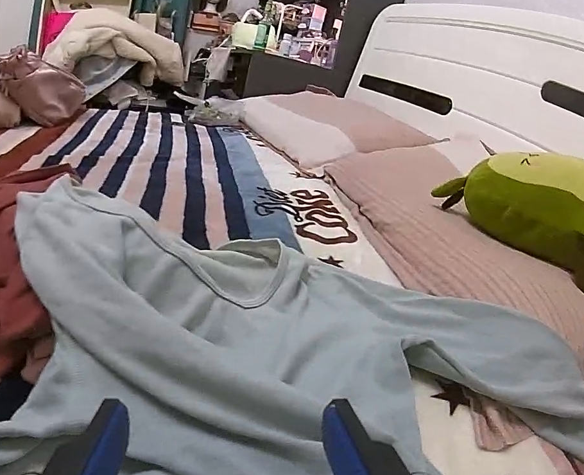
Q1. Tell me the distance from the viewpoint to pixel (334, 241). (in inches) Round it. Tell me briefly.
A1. The distance from the camera to pixel (334, 241) is 23 in.

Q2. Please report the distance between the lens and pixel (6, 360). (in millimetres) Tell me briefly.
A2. Pixel (6, 360) lies at roughly 214 mm from the camera.

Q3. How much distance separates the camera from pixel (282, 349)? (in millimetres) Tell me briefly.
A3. The camera is separated from pixel (282, 349) by 304 mm.

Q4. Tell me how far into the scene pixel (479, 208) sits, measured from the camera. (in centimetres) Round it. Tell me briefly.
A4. Pixel (479, 208) has a depth from the camera of 56 cm.

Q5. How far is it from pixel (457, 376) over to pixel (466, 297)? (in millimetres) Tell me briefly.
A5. The estimated distance from pixel (466, 297) to pixel (457, 376) is 121 mm.

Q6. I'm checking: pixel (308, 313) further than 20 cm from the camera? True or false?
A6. True.

